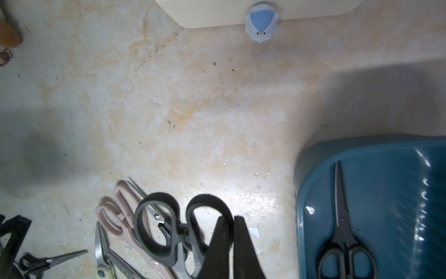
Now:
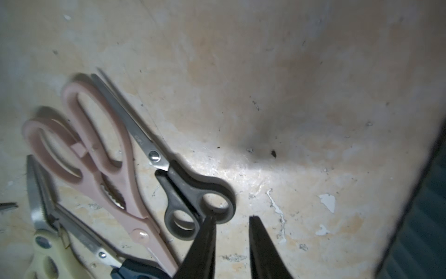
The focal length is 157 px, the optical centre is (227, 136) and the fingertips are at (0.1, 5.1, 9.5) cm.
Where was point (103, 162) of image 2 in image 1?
[132, 221]
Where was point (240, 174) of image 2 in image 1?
[202, 220]
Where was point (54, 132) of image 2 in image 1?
[109, 209]
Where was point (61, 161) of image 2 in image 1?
[112, 223]
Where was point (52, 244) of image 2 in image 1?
[106, 274]
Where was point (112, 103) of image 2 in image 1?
[135, 192]
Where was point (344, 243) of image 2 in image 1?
[274, 258]
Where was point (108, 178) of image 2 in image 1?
[135, 230]
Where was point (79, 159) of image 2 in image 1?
[120, 221]
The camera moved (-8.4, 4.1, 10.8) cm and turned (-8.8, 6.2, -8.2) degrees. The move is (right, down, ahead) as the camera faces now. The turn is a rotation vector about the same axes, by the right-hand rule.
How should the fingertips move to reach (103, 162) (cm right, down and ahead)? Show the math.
Match in image 1: (132, 221)
Lens distortion: small, but non-square pixels can throw off triangulation
Estimated depth ~ 12.6 cm
Right of the camera ~ -10.0 cm
Down from the camera ~ 1.9 cm
Offset = (right, down, depth) - fingertips = (-10.0, 1.9, 12.6) - (0.1, 5.1, 9.5) = (-10.1, -3.2, 3.1) cm
Would the fingertips close on that exact spot? no
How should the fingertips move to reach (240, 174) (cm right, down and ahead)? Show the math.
Match in image 1: (202, 220)
Lens distortion: small
With the camera's turn undone = (202, 220) rotated by (8.8, -6.2, 8.2) degrees = (177, 188)
Parallax in x = 177 - 240 = -63 px
Pixels from centre = 177 - 227 = -50 px
Depth = (focal length * move right - pixels from centre * move ahead) / parallax = (157 * (-8.4) - (-50) * 10.8) / (-63) = (-1318.8 - (-540)) / (-63) = -778.8 / (-63) = 12.4 cm
Right of the camera ~ 1.0 cm
Down from the camera ~ 2.8 cm
Offset = (right, down, depth) - fingertips = (1.0, 2.8, 12.4) - (0.1, 5.1, 9.5) = (0.9, -2.3, 2.9) cm
Would the fingertips close on that exact spot? no
